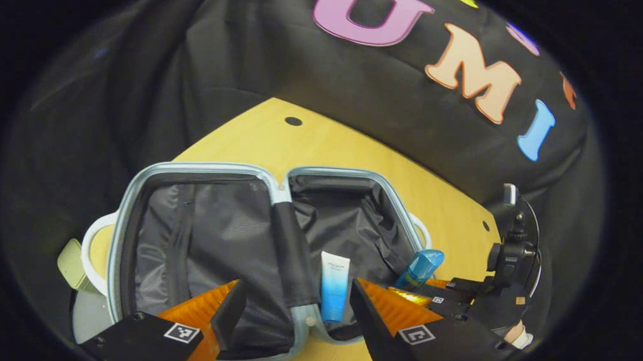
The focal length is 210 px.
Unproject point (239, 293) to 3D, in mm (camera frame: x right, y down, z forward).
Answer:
(-54, 85, 109)

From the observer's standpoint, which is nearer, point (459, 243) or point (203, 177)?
point (203, 177)

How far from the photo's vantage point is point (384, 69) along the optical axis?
511 mm

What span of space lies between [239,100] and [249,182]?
0.56 metres

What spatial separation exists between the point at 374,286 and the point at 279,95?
0.71 m

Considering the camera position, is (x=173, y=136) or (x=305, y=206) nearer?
(x=305, y=206)

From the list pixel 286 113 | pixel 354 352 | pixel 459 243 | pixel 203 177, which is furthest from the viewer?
pixel 286 113

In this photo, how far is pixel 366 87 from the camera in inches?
22.57

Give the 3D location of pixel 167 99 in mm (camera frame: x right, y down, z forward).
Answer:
(-617, -414, 608)

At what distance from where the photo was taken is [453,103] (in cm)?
50.4

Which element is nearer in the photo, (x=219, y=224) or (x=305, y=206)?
(x=219, y=224)

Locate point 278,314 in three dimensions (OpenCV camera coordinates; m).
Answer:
(-0.052, 0.194, 0.203)

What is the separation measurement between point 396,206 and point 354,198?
0.296 ft

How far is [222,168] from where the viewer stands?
309 mm

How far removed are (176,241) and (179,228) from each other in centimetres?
2.3

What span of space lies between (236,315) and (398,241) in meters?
0.34

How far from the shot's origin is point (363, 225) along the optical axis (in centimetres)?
38.8

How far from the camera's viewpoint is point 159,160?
0.75 meters

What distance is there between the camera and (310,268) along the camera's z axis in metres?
0.23

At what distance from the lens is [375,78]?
54.2 cm

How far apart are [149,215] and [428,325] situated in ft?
1.20

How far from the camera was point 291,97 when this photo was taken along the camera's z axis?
66.1 centimetres

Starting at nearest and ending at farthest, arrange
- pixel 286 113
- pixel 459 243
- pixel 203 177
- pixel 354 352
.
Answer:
1. pixel 354 352
2. pixel 203 177
3. pixel 459 243
4. pixel 286 113
